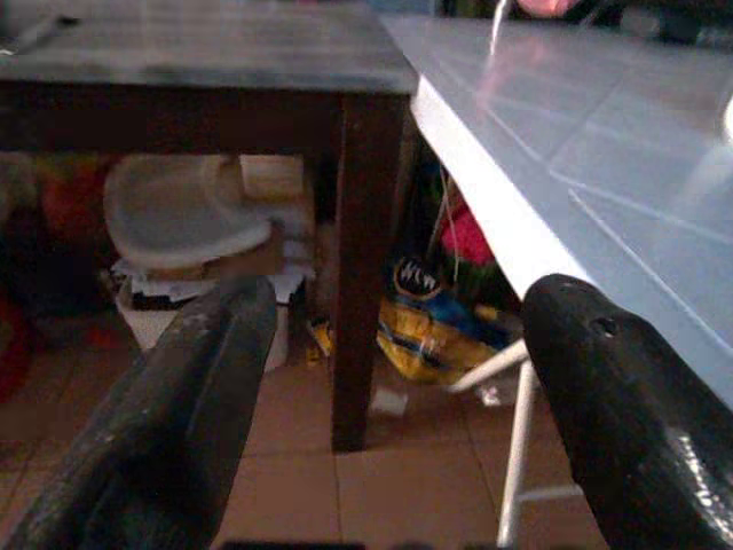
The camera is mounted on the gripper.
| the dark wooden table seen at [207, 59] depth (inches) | 17.1 |
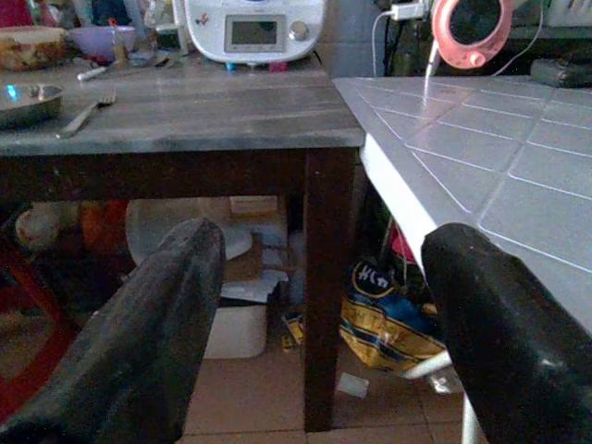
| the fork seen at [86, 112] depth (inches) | 18.9 |
